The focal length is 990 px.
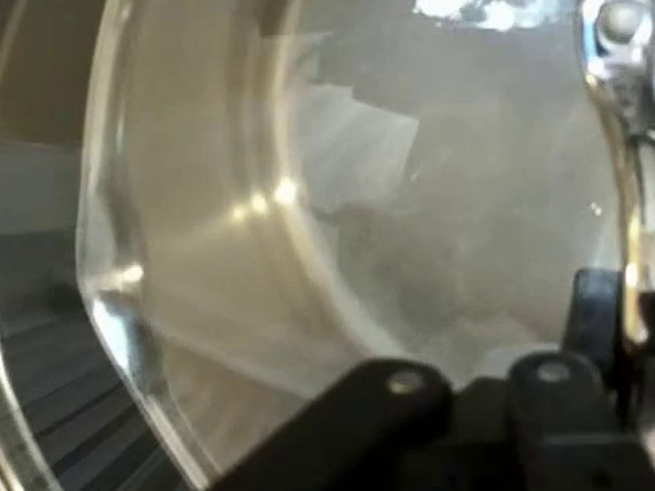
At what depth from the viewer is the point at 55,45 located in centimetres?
20.2

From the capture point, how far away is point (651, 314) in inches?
5.64

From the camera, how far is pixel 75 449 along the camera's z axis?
0.723ft

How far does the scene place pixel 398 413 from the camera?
0.12 metres

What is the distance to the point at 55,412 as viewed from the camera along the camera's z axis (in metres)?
0.22

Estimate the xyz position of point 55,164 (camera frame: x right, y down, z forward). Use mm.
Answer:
(-56, -17, 213)

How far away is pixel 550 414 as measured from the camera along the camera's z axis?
0.11 metres

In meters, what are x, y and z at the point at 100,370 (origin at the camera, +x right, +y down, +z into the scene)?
(-0.049, 0.027, 0.223)

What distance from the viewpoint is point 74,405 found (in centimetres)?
22.1

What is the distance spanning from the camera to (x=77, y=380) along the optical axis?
0.725 ft

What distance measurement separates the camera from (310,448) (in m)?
0.11
